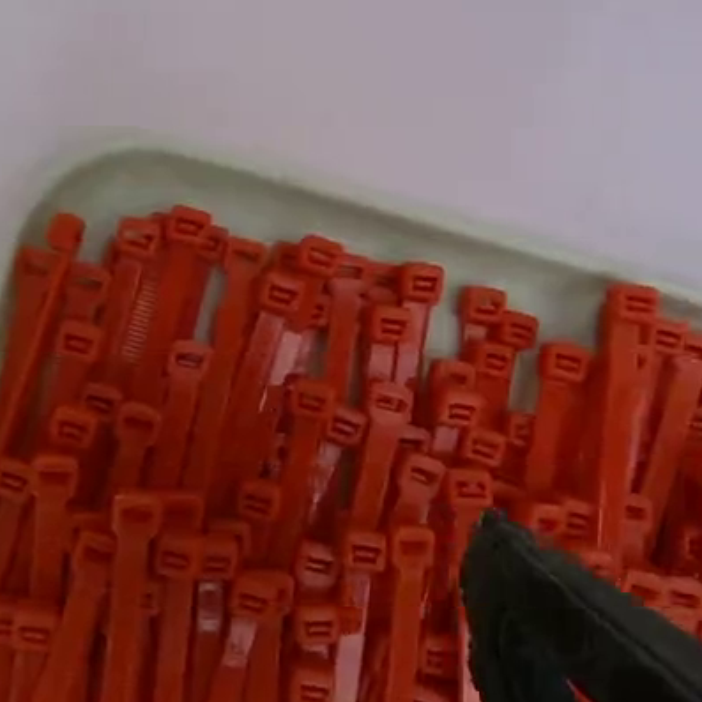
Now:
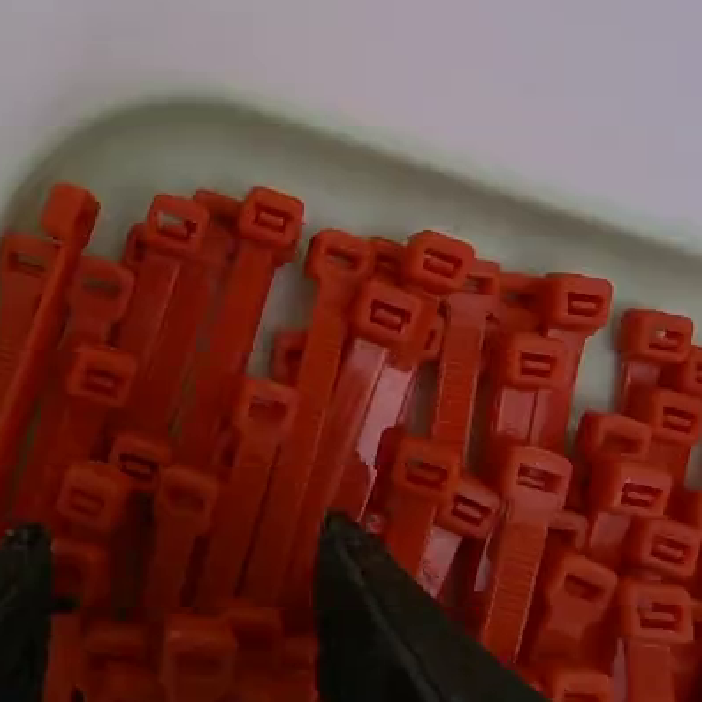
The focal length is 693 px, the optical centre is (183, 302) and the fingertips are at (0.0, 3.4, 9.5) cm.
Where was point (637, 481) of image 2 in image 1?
[459, 402]
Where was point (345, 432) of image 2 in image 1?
[258, 376]
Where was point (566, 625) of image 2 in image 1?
[416, 501]
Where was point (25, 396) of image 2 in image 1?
[33, 358]
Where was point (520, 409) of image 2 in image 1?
[385, 357]
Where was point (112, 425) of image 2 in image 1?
[89, 376]
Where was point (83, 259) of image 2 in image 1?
[75, 264]
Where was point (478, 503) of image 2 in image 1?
[350, 421]
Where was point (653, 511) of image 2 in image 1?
[470, 422]
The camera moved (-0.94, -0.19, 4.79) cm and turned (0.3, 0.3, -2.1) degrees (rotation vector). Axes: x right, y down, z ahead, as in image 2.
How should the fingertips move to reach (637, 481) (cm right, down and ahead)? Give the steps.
Same point in image 1: (459, 402)
Lens distortion: small
Without the rotation = (459, 402) rotated by (-0.3, -0.3, 2.1) degrees = (451, 415)
Shift in x = 451 − 637 = -186 px
Pixels from centre = 451 − 183 = 268 px
Depth = (focal length × move right − pixels from centre × move ahead) / shift = (693 × (-0.94) − 268 × 4.79) / (-186) = (-651.42 − 1283.72) / (-186) = -1935.14 / (-186) = 10.4 cm
Right of the camera = (x − centre x) × depth / focal length = (637 − 183) × 10.4 / 693 = 6.8 cm
Down from the camera = (y − centre y) × depth / focal length = (481 − 302) × 10.4 / 693 = 2.7 cm
Offset = (right, down, depth) − fingertips = (6.8, 2.7, 10.4) − (0.0, 3.4, 9.5) = (6.8, -0.7, 0.9) cm
Between the fingers? no
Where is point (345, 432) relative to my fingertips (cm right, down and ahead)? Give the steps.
Same point in image 1: (258, 376)
Lens distortion: small
Without the rotation = (258, 376) rotated by (-0.3, -0.3, 2.1) degrees = (252, 382)
Shift in x = 252 − 345 = -93 px
Pixels from centre = 252 − 183 = 69 px
Depth = (focal length × move right − pixels from centre × move ahead) / shift = (693 × (-0.94) − 69 × 4.79) / (-93) = (-651.42 − 330.51) / (-93) = -981.93 / (-93) = 10.6 cm
Right of the camera = (x − centre x) × depth / focal length = (345 − 183) × 10.6 / 693 = 2.5 cm
Down from the camera = (y − centre y) × depth / focal length = (432 − 302) × 10.6 / 693 = 2.0 cm
Offset = (right, down, depth) − fingertips = (2.5, 2.0, 10.6) − (0.0, 3.4, 9.5) = (2.5, -1.4, 1.1) cm
Between the fingers? no
